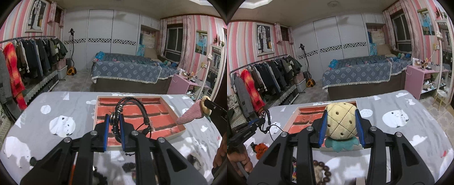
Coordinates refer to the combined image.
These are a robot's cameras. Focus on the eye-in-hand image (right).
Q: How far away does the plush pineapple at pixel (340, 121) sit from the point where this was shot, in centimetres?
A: 10.9
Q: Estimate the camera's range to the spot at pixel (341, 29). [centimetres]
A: 276.1
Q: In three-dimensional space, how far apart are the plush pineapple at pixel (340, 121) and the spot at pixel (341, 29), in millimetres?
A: 3533
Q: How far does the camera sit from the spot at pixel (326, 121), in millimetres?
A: 102
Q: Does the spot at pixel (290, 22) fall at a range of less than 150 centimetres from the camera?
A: no
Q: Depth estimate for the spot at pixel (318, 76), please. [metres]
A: 3.547
